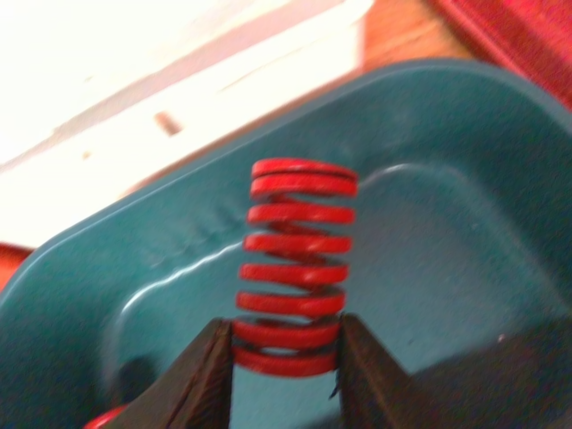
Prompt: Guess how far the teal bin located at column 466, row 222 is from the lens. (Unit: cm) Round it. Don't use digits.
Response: seventeen centimetres

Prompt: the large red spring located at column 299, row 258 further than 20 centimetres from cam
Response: no

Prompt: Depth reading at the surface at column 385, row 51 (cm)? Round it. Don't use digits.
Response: twenty-two centimetres

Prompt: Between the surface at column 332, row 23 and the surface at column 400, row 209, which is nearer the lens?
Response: the surface at column 332, row 23

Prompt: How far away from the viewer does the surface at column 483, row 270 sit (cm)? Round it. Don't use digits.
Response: sixteen centimetres

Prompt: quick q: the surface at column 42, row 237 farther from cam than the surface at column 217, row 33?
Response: yes

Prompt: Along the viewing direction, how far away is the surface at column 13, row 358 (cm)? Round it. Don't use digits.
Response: fifteen centimetres

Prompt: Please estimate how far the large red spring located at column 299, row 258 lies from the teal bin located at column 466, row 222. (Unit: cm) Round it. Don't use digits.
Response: twelve centimetres

